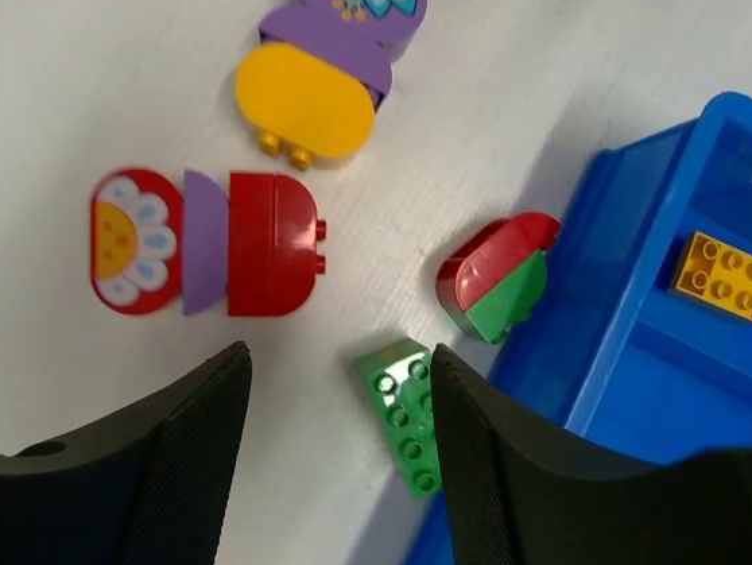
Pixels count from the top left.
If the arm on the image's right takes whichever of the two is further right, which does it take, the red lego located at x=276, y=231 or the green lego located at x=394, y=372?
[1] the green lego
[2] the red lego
[1]
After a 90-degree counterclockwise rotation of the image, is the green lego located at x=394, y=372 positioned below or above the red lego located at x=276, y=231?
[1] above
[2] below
[1]
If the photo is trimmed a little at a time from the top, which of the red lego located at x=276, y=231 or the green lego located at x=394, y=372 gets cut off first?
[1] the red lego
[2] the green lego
[1]
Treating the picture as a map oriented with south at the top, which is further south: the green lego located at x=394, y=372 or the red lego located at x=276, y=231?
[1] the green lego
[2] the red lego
[2]
